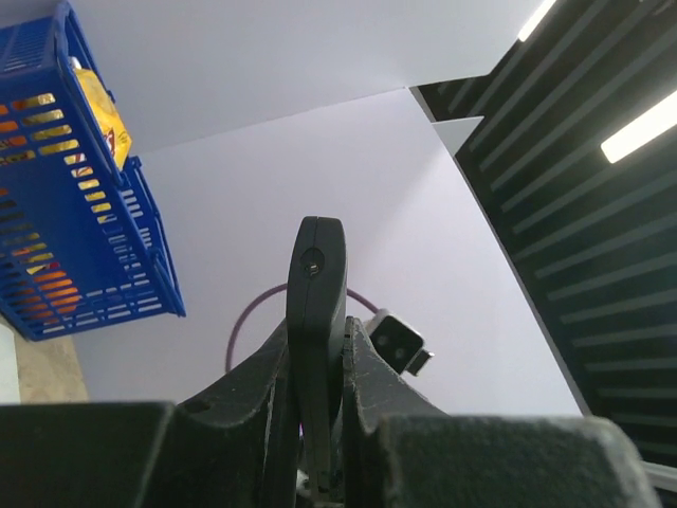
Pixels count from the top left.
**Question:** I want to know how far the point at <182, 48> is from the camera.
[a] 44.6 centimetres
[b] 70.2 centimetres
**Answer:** b

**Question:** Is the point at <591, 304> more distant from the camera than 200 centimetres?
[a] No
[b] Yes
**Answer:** b

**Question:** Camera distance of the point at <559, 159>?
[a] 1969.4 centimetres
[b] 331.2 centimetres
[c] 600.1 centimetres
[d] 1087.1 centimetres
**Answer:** b

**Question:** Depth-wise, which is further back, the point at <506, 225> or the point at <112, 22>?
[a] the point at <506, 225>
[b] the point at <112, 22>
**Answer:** a

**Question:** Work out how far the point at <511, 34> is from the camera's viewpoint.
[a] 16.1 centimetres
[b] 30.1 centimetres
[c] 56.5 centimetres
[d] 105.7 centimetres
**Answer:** d

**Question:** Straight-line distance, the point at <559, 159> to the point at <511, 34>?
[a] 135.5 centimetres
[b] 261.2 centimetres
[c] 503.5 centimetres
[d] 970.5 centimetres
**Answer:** b

